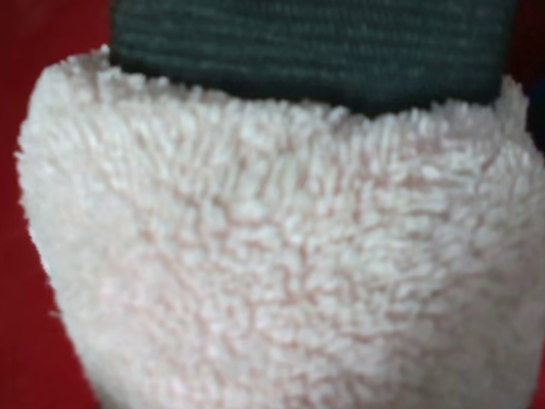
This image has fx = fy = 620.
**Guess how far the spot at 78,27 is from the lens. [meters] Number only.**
0.224

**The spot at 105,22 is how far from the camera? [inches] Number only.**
8.8

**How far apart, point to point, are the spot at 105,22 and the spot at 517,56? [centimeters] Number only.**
14.2

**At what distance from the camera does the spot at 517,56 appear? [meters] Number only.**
0.204

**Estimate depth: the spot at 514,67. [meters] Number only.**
0.205

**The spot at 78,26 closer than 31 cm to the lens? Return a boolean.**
true

